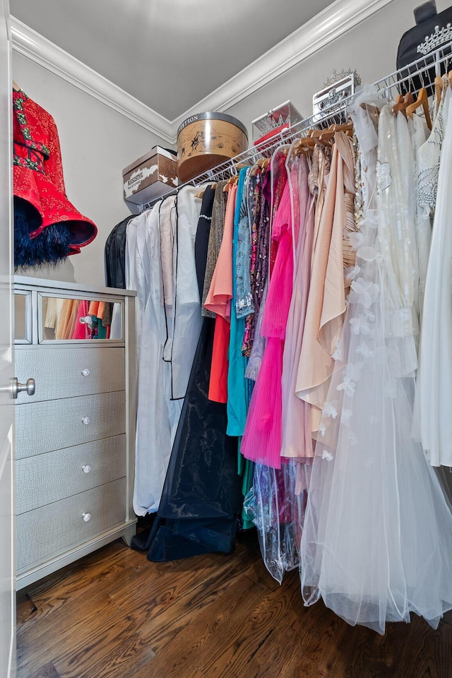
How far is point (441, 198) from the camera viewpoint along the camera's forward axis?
2.46 feet

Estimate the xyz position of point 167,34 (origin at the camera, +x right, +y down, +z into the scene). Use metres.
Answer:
(-0.29, -1.51, 1.64)

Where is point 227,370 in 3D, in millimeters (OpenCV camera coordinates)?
(7, 118, 1243)

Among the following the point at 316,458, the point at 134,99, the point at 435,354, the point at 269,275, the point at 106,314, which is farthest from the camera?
the point at 134,99

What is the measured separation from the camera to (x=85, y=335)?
1.32 m

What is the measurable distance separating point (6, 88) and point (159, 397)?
1128 mm

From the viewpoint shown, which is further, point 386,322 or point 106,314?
point 106,314

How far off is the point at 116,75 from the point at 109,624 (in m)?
2.55

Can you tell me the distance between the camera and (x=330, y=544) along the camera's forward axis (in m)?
0.84

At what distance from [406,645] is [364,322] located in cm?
95

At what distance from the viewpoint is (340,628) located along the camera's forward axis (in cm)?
102

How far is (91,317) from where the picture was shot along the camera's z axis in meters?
1.35

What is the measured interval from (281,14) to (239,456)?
2.03 meters

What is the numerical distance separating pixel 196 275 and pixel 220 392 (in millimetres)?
487

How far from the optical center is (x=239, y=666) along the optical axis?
2.96ft

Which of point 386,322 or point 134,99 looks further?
point 134,99

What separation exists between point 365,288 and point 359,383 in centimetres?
25

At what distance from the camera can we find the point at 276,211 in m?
1.13

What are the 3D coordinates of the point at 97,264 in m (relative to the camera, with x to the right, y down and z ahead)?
(-0.75, -0.43, 1.93)

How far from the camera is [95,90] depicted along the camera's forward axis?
189 centimetres

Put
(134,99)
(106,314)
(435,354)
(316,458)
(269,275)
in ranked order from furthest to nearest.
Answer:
(134,99), (106,314), (269,275), (316,458), (435,354)

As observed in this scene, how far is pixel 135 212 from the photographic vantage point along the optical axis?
7.00ft
